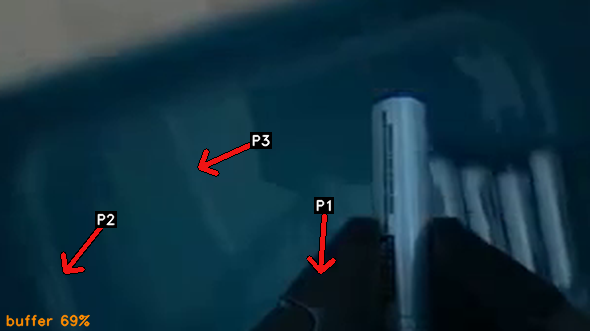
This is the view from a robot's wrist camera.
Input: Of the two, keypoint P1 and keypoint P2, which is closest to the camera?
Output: Keypoint P1.
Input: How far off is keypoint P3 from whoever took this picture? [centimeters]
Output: 20.3 cm.
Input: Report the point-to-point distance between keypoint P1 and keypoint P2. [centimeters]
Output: 15.4 cm.
